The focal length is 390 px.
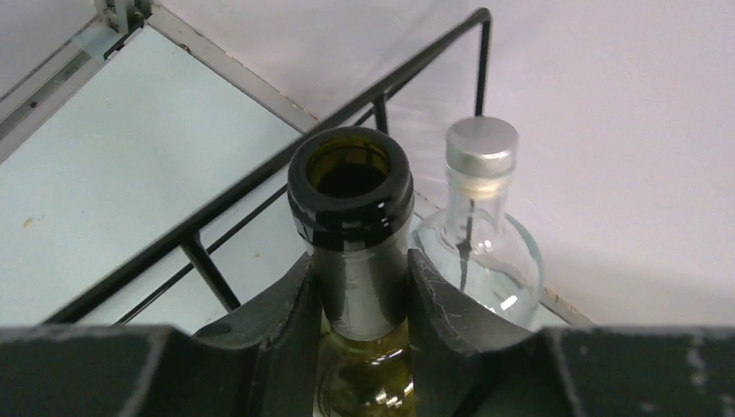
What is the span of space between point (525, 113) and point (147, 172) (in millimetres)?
279

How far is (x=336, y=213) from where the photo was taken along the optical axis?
0.08m

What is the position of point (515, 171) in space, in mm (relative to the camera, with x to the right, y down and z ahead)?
(125, -31, 324)

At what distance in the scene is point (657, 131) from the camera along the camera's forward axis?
0.781 feet

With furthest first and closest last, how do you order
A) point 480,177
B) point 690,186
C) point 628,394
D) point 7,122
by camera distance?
point 7,122, point 690,186, point 480,177, point 628,394

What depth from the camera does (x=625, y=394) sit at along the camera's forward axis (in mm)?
29

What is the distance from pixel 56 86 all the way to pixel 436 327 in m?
0.37

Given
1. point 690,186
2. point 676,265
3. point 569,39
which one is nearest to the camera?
point 569,39

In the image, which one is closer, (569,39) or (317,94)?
(569,39)

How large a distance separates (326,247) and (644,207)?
30.5 centimetres

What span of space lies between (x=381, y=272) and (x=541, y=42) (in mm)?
191

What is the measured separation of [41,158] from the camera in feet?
0.86

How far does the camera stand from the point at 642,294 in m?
0.40

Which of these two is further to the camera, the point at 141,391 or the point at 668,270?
the point at 668,270

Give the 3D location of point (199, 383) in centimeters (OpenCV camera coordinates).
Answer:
(-2.1, 2.1, 4.7)

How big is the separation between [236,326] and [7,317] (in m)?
0.25

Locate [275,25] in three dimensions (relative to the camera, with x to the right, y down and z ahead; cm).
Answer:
(-7.2, -14.3, 30.3)

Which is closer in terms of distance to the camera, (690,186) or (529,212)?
(690,186)

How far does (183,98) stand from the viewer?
1.029 feet

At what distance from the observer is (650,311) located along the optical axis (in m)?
0.42

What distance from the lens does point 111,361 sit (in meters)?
0.03

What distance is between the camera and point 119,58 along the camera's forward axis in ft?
0.98

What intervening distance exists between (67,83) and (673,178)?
18.37 inches
